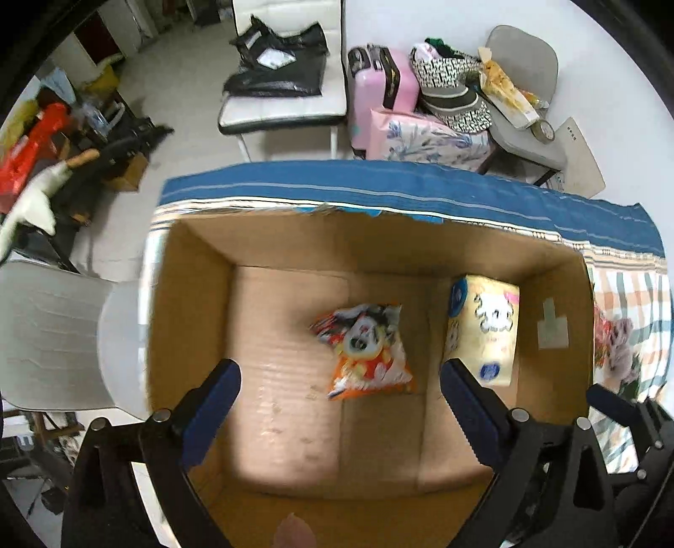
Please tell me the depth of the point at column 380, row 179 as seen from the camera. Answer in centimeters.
28.5 cm
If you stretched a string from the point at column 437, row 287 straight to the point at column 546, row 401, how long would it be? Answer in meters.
0.179 m
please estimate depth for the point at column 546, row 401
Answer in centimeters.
18.4 cm
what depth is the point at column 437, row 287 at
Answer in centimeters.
25.4 cm
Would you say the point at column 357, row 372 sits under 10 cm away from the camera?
no
